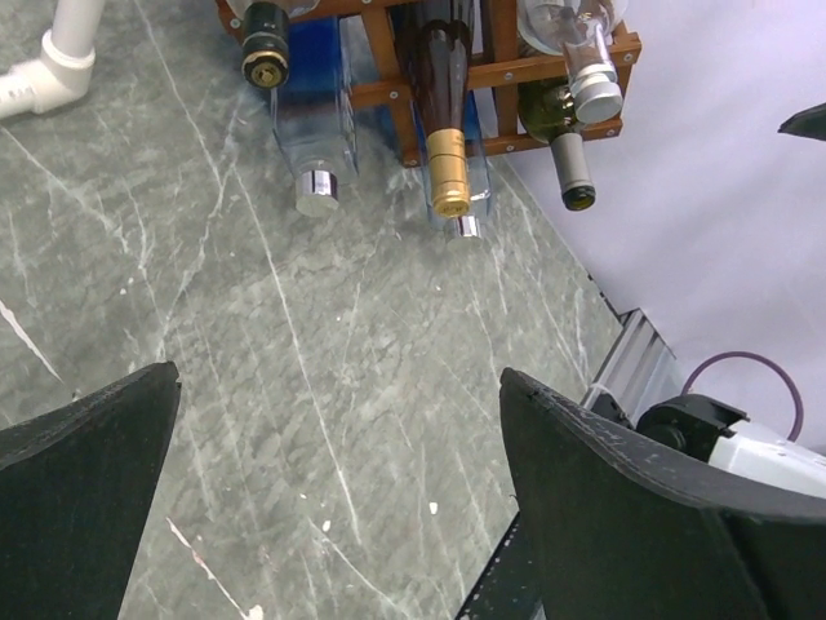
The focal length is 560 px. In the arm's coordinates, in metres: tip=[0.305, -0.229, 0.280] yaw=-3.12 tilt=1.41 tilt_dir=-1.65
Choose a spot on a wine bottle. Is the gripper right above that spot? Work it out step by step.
Wine bottle: pixel (267, 44)
Spot straight below the gripper: (123, 510)
Error right in the image ~ -0.002 m
Error up in the image ~ 0.250 m
Image right, in the arm's axes = (cos(yaw), sin(yaw)) = (cos(-3.12), sin(-3.12)) = (-1.000, -0.022)
Image up, in the arm's axes = (-sin(yaw), cos(yaw)) = (0.022, -1.000)
Move = error right * image right + error up * image up = -0.002 * (-1.000, -0.022) + 0.250 * (0.022, -1.000) = (0.007, -0.250) m
Target = tip + move = (0.305, -0.229) + (0.007, -0.250) = (0.312, -0.479) m
Distance to move = sqrt(0.007**2 + (-0.250)**2) = 0.250 m
Lined up (within 0.02 m)? 0.250 >= 0.02, so no
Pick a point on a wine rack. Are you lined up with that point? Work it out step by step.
Wine rack: pixel (500, 70)
Spot straight below the gripper: (123, 510)
Error right in the image ~ 0.213 m
Error up in the image ~ 0.375 m
Image right, in the arm's axes = (cos(yaw), sin(yaw)) = (cos(-3.12), sin(-3.12)) = (-1.000, -0.022)
Image up, in the arm's axes = (-sin(yaw), cos(yaw)) = (0.022, -1.000)
Move = error right * image right + error up * image up = 0.213 * (-1.000, -0.022) + 0.375 * (0.022, -1.000) = (-0.205, -0.380) m
Target = tip + move = (0.305, -0.229) + (-0.205, -0.380) = (0.100, -0.609) m
Distance to move = sqrt((-0.205)**2 + (-0.380)**2) = 0.432 m
Lined up (within 0.02 m)? 0.432 >= 0.02, so no
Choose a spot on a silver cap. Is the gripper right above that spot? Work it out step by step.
Silver cap: pixel (318, 184)
Spot straight below the gripper: (123, 510)
Error right in the image ~ 0.077 m
Error up in the image ~ 0.235 m
Image right, in the arm's axes = (cos(yaw), sin(yaw)) = (cos(-3.12), sin(-3.12)) = (-1.000, -0.022)
Image up, in the arm's axes = (-sin(yaw), cos(yaw)) = (0.022, -1.000)
Move = error right * image right + error up * image up = 0.077 * (-1.000, -0.022) + 0.235 * (0.022, -1.000) = (-0.072, -0.237) m
Target = tip + move = (0.305, -0.229) + (-0.072, -0.237) = (0.233, -0.466) m
Distance to move = sqrt((-0.072)**2 + (-0.237)**2) = 0.248 m
Lined up (within 0.02 m)? 0.248 >= 0.02, so no
